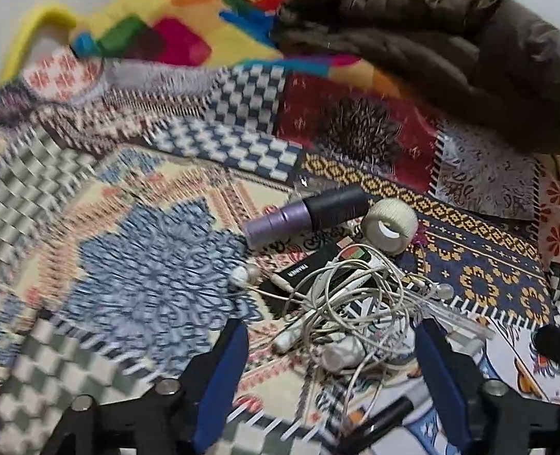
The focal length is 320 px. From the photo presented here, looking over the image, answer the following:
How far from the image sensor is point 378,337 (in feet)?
0.581

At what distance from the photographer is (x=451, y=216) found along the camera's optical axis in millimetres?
273

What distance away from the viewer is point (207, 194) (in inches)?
9.57

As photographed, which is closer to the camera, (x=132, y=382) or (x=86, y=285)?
(x=132, y=382)

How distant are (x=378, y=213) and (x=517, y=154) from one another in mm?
278

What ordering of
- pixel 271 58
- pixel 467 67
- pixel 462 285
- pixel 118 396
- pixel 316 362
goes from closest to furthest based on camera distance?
pixel 118 396 < pixel 316 362 < pixel 462 285 < pixel 467 67 < pixel 271 58

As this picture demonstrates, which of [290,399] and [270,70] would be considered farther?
[270,70]

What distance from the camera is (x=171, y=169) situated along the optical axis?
260 millimetres

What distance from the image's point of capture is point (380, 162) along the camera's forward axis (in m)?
0.371

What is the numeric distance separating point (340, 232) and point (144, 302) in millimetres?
147

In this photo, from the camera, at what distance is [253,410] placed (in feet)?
0.475

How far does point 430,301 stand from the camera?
0.205m

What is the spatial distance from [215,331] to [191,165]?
0.488ft

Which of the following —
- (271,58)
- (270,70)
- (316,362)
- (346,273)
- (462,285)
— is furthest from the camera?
(271,58)

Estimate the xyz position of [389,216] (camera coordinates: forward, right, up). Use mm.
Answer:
(210, 75, 8)

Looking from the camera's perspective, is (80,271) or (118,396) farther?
(80,271)

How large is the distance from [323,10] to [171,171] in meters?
0.413

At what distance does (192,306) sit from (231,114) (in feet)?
0.926

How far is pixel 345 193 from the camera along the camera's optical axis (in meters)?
0.211

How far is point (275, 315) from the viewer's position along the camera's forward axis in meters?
0.184

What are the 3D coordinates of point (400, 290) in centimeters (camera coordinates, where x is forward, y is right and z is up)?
(20.5, 8.3, -4.3)

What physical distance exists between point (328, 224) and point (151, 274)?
12.1 centimetres

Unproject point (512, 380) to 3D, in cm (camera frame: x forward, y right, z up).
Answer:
(16.4, 16.5, -11.2)
